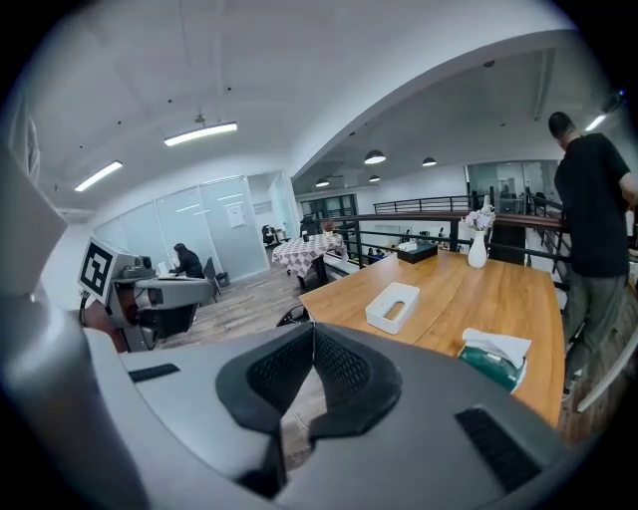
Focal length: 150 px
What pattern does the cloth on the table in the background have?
It has a checkered pattern.
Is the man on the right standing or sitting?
He is standing.
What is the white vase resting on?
The wooden table.
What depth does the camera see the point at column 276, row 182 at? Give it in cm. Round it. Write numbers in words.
four hundred fifteen centimetres
